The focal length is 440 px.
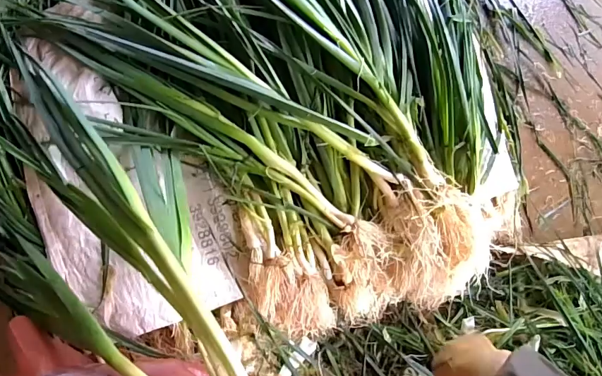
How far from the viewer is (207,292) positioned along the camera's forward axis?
56.3 cm

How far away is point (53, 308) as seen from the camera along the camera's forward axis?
16.48 inches

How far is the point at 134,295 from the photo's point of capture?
0.536 metres

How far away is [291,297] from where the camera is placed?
0.590m

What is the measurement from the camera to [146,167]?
517 mm

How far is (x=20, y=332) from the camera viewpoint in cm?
40.0

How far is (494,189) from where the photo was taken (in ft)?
2.664

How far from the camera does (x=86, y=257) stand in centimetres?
52.9
